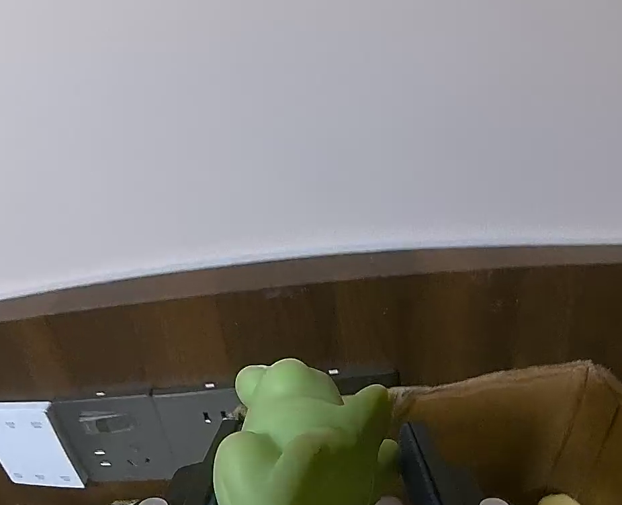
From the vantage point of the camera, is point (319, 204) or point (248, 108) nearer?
point (248, 108)

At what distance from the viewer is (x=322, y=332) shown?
25.6cm

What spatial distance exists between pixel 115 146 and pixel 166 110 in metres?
0.042

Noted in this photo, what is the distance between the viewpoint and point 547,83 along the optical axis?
0.853 feet

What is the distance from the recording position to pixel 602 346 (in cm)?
28.4

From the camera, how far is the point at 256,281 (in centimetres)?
25.2

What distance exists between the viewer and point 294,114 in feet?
0.840

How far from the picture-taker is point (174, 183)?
0.261 metres

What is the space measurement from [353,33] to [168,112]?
0.128 meters

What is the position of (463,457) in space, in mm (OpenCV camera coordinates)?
(98, 128, 227)

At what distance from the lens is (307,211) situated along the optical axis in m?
0.276

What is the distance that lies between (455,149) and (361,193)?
7.4 cm

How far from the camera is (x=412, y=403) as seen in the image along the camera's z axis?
211 mm

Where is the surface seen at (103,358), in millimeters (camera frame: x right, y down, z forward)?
(-141, 67, 247)

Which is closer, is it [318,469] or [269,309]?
[318,469]

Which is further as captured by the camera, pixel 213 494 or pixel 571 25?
pixel 571 25

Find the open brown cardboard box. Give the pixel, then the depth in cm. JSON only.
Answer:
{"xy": [561, 428], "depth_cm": 23.0}

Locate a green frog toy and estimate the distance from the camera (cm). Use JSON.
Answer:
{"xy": [300, 475], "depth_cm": 6.9}

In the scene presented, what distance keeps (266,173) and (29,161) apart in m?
0.173
